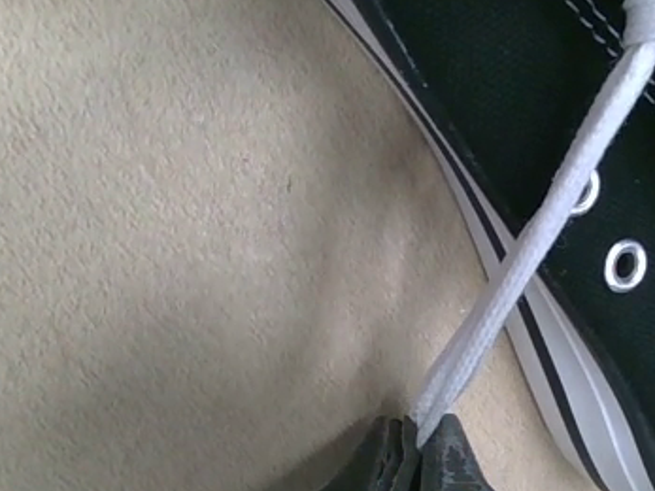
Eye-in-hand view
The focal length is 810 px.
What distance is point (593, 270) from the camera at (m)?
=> Along the camera's viewing axis, point (593, 270) is 0.124 m out.
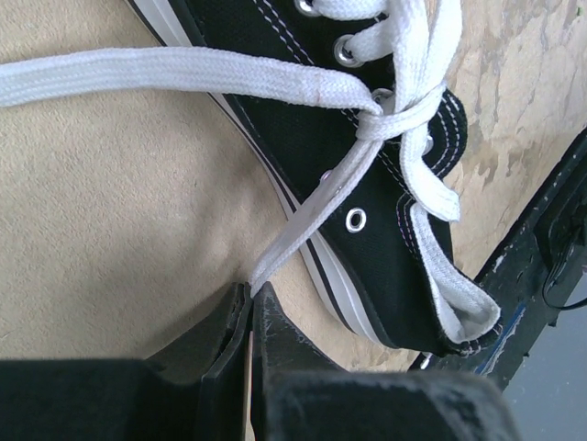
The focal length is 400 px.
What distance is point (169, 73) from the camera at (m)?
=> Along the camera's viewing axis, point (169, 73) is 0.095 m out.
